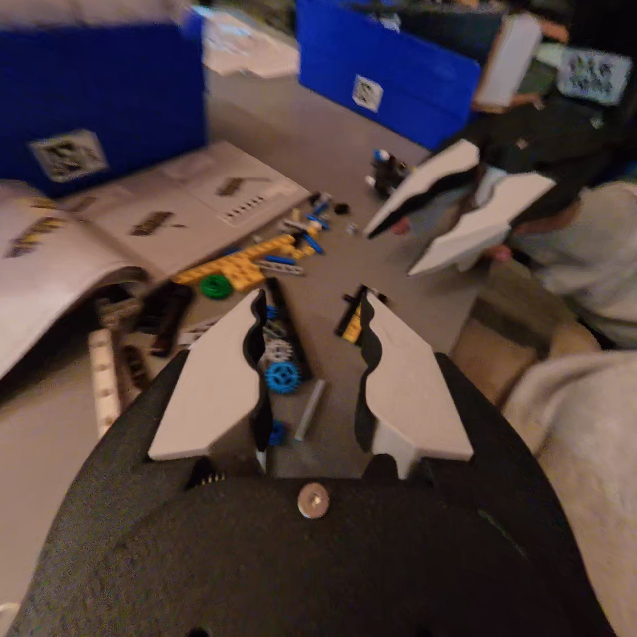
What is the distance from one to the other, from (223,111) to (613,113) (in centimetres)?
39.1

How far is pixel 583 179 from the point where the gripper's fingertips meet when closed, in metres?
0.175

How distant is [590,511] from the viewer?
120mm

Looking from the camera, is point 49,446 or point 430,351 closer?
point 430,351

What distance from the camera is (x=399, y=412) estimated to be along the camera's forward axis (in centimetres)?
7.1

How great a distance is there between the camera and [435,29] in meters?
0.350

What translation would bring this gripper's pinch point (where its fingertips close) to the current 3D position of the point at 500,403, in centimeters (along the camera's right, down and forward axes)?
(13.6, 7.8, 4.7)

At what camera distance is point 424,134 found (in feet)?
1.299

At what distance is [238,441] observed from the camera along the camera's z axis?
66mm

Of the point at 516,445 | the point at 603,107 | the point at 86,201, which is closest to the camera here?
the point at 516,445

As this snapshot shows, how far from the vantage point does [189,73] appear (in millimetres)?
235

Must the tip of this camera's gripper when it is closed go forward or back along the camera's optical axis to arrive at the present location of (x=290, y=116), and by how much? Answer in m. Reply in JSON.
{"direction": "forward", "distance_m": 0.228}

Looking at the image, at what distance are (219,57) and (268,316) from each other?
51.9 centimetres

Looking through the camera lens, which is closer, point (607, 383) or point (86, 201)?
point (607, 383)

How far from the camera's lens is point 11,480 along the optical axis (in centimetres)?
12.6

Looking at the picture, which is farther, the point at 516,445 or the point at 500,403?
the point at 500,403

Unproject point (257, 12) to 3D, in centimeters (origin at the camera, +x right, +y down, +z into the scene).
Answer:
(-69.1, -345.7, 301.6)

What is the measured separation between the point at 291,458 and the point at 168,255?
0.552 ft

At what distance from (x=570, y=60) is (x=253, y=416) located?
0.271m

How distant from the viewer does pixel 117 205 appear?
22.3cm

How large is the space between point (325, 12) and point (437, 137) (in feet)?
0.735

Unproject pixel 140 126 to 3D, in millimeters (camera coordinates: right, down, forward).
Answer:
(-155, -167, 233)

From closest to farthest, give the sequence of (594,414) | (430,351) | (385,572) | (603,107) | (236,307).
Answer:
(385,572)
(430,351)
(236,307)
(594,414)
(603,107)

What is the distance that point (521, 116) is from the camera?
7.52 inches

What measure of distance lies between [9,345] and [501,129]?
1.088 ft

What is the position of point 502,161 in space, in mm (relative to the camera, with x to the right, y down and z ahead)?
(133, -113, 192)

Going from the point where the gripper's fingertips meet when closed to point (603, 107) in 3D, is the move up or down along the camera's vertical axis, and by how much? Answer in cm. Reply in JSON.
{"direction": "up", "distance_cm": 12.1}
